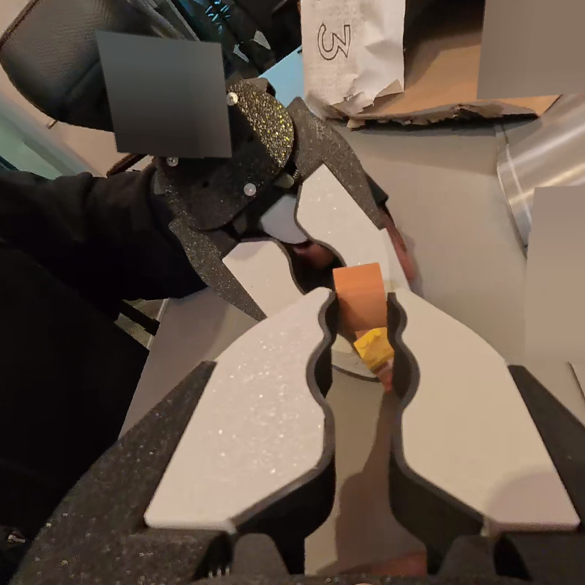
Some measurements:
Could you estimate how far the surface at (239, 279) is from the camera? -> 0.209 m
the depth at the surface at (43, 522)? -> 0.268 m
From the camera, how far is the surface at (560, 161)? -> 0.162 m
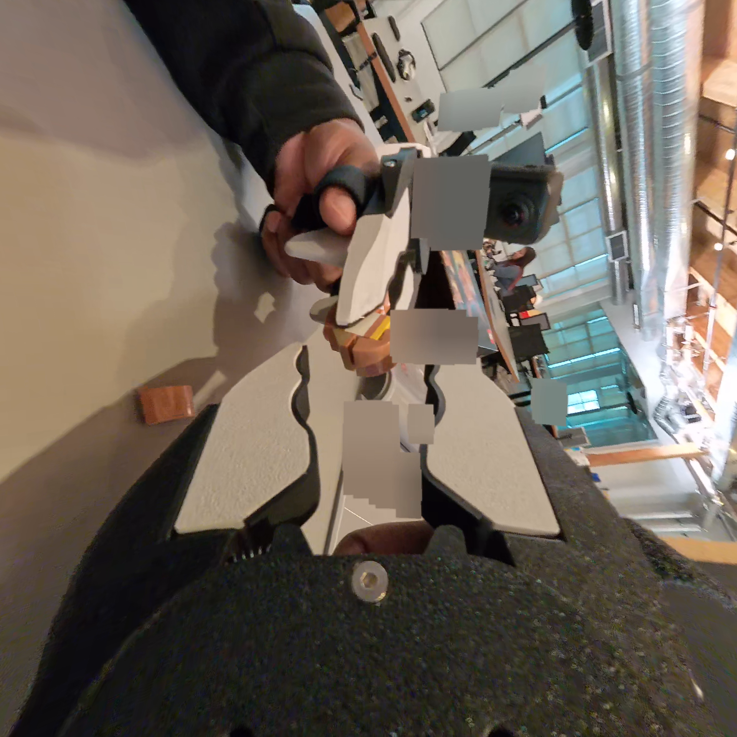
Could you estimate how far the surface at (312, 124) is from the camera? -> 0.202 m
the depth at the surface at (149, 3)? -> 0.189 m
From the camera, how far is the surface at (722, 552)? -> 0.401 m
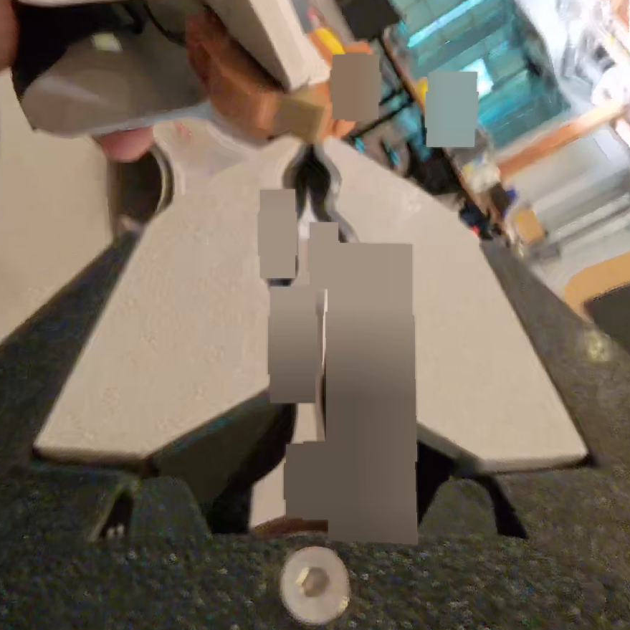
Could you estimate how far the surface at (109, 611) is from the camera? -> 0.055 m
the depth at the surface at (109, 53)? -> 0.157 m
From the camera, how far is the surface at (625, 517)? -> 0.065 m
